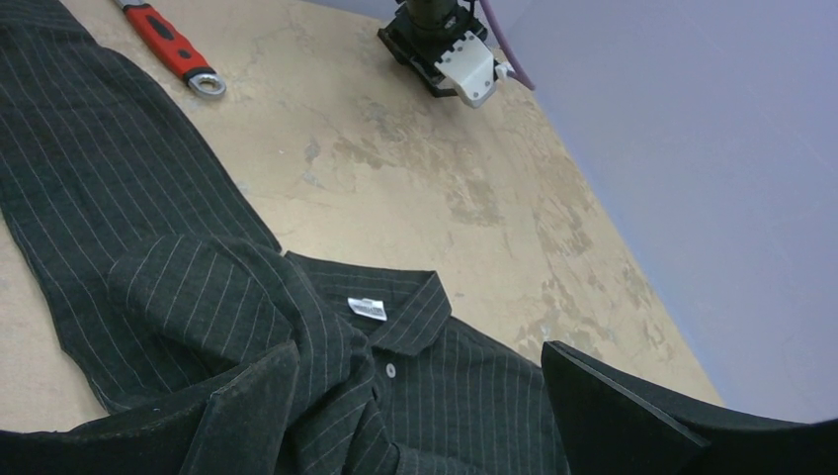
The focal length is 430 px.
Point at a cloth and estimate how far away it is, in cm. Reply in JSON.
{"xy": [115, 178], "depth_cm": 34.3}
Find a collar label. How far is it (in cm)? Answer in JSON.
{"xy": [368, 307], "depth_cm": 38.1}
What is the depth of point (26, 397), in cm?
25.2
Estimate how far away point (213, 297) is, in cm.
25.7
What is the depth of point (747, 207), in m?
0.514
